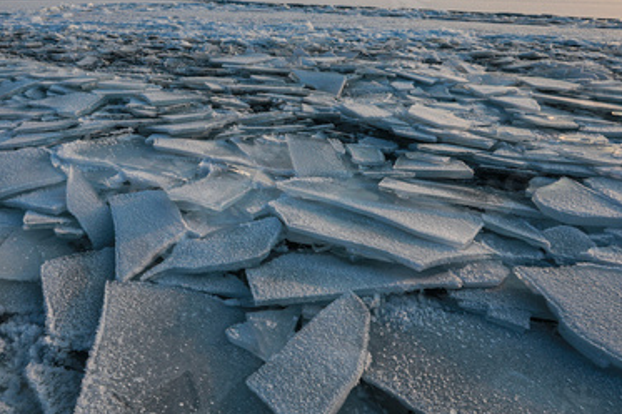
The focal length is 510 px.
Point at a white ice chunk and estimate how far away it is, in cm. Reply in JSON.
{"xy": [369, 236], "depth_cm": 175.8}
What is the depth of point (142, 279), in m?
1.65
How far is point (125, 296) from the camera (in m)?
1.57
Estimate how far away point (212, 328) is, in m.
1.50
